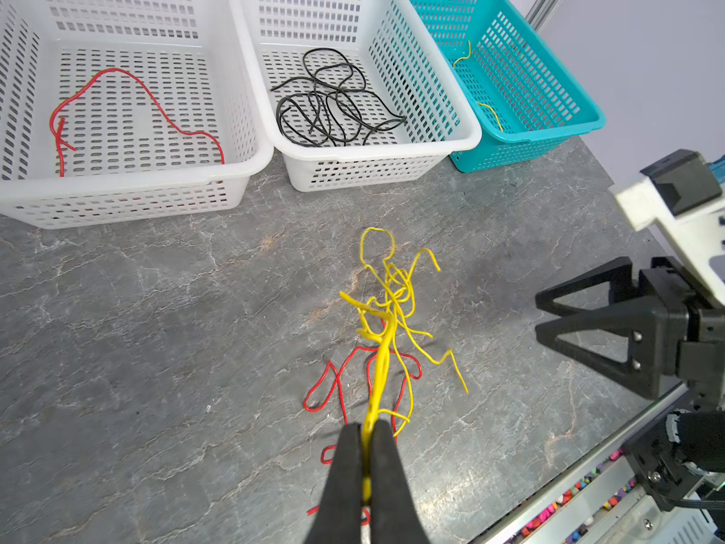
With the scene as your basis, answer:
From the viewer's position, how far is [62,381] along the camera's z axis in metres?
0.262

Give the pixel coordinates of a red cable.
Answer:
[109, 70]

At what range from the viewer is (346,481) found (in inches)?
2.76

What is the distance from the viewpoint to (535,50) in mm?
548

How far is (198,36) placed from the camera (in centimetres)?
43.9

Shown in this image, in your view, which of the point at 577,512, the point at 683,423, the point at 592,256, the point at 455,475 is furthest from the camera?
the point at 592,256

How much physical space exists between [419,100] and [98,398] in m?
0.497

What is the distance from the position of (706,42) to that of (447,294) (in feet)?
2.009

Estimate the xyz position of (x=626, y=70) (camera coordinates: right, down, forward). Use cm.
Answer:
(52.7, -37.6, 61.0)

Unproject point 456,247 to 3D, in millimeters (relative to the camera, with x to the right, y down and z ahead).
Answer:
(134, -32, 439)

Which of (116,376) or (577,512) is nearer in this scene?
(116,376)

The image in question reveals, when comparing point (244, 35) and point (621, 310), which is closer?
point (621, 310)

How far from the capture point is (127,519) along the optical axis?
0.241 m

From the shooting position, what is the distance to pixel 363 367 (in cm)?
33.6

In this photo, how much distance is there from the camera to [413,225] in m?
0.433

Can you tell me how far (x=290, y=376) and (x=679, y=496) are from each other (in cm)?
47.0

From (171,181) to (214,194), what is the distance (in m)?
0.064

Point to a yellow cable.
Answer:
(382, 358)

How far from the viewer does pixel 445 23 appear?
1.944 ft
